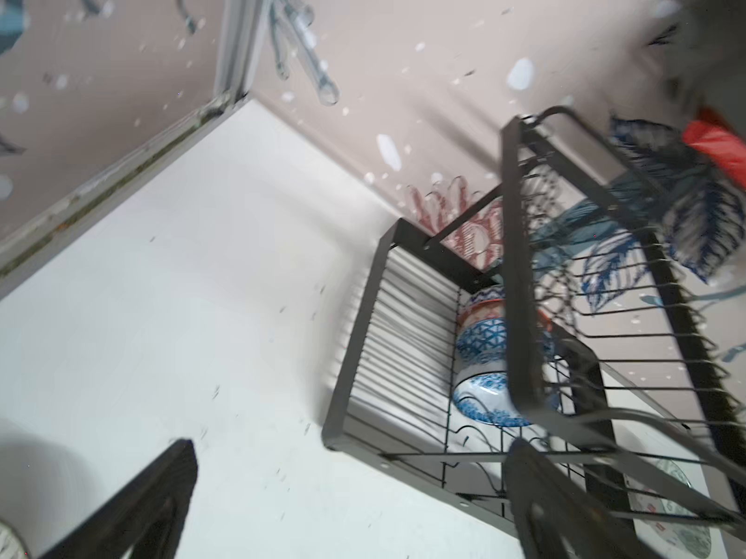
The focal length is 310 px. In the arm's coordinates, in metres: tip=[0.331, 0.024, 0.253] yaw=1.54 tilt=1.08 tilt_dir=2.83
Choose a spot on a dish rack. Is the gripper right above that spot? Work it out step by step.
Dish rack: at (394, 422)
Where the gripper would land: (215, 469)
Offset right in the image ≈ 0.195 m
Offset up in the image ≈ 0.046 m
Image right, in the arm's axes = (cos(yaw), sin(yaw)) = (cos(1.54), sin(1.54)) = (0.031, 1.000)
Image up, in the arm's axes = (-sin(yaw), cos(yaw)) = (-1.000, 0.031)
Move = offset right × image right + offset up × image up = 0.195 × (0.031, 1.000) + 0.046 × (-1.000, 0.031) = (-0.040, 0.196) m
New position = tip + move = (0.331, 0.024) + (-0.040, 0.196) = (0.291, 0.220) m
Distance to move = √((-0.040)² + 0.196²) = 0.200 m
Lined up (within 0.02 m)? 0.200 ≥ 0.02, so no
